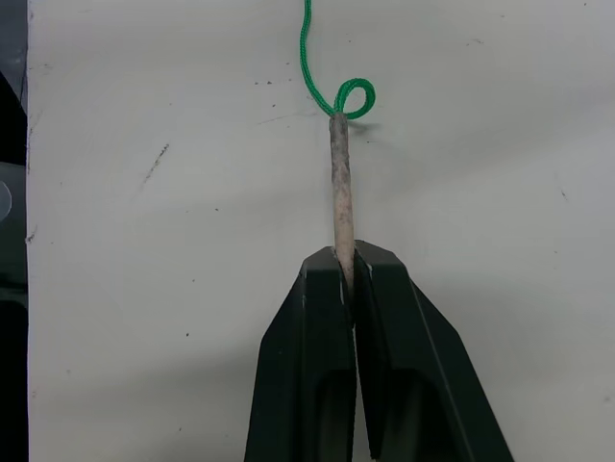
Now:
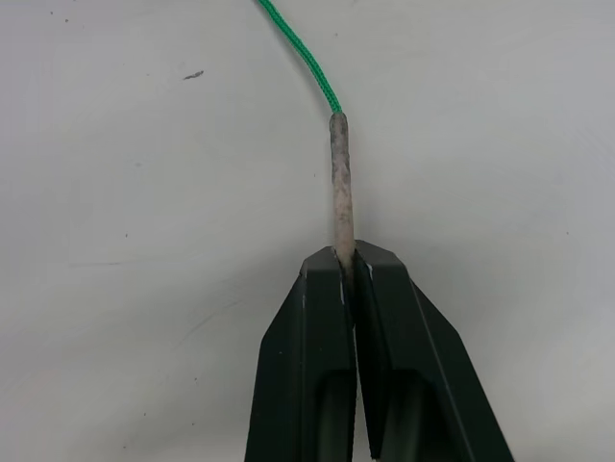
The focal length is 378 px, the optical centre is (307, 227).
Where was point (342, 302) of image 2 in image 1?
on the gripper
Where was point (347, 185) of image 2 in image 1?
moved
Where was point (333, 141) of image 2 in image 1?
moved
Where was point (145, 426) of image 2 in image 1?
out of view
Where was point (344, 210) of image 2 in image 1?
moved
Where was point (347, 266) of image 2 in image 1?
on the gripper
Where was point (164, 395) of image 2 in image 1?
out of view
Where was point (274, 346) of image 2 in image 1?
on the gripper
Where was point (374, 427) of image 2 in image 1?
on the gripper
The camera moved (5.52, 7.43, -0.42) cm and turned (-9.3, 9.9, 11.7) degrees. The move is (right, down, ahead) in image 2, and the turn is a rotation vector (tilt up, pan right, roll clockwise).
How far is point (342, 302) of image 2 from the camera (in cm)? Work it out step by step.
Same point in image 1: it moves with the camera, so can't triangulate
Depth ≈ 6.9 cm
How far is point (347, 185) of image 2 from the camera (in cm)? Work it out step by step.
Same point in image 1: it moved, so can't triangulate
Depth ≈ 9.6 cm
